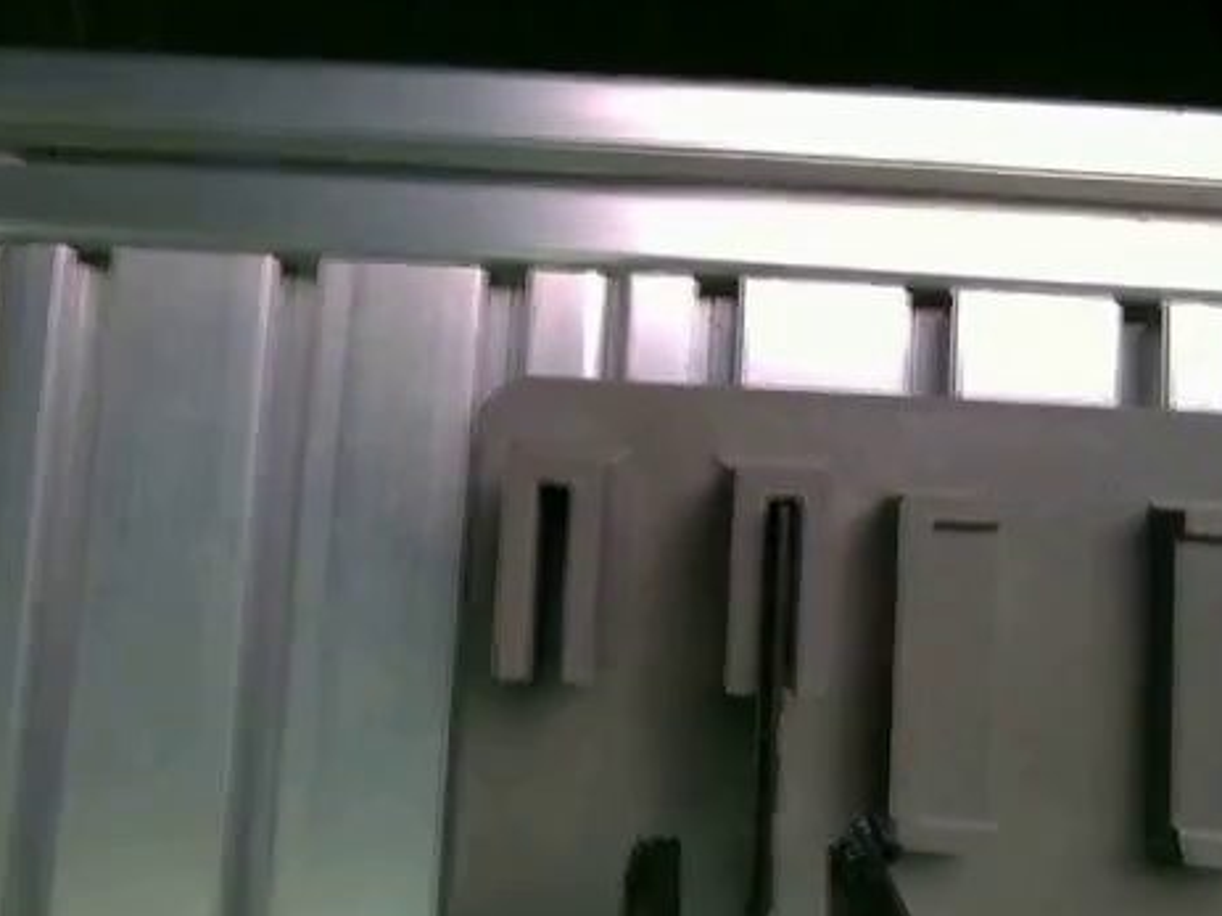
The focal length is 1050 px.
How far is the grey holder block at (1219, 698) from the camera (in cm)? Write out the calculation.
Physical size ≈ 6.0 cm
Edge pixels: (1219, 505), (1219, 869)
Size in the image = 869 − 505 = 364 px
Depth = focal length × physical size / size in the image = 1050 × 6.0 / 364 = 17.3 cm
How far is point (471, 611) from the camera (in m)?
0.185
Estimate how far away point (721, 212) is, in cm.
19.3
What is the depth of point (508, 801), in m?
0.182
